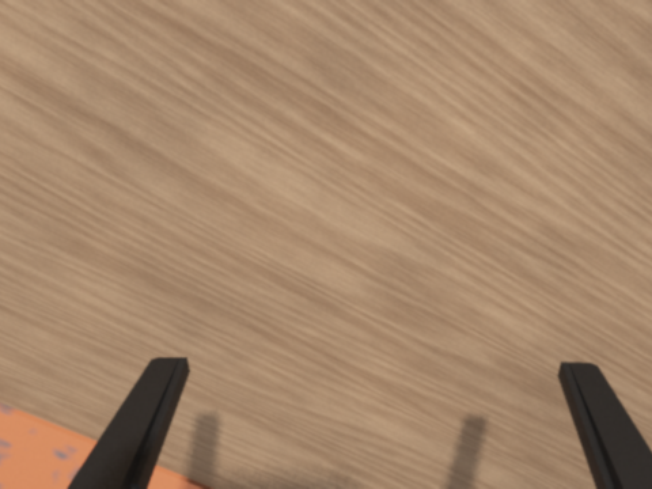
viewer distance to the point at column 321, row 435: 20.8 centimeters
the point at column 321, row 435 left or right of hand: left
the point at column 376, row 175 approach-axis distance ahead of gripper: 4.9 centimeters
